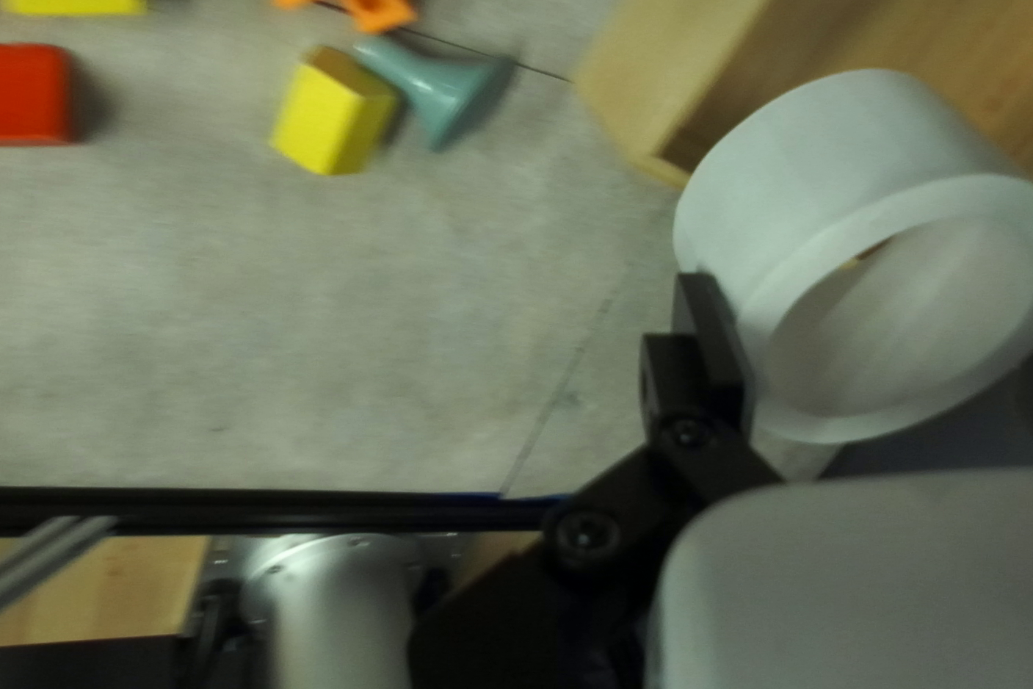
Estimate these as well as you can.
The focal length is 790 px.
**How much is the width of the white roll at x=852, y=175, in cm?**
I'd say 5.1 cm.

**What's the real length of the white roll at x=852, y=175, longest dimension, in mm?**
Looks like 72 mm.

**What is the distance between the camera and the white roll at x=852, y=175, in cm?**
Estimated at 13.1 cm.

